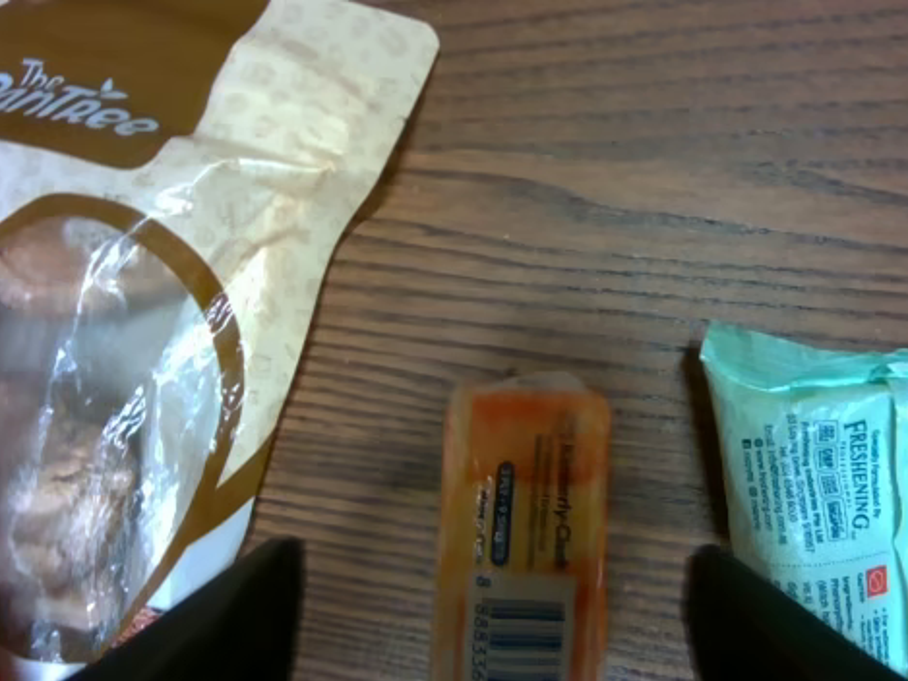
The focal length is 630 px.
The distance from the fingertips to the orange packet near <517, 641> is 1.0 cm.
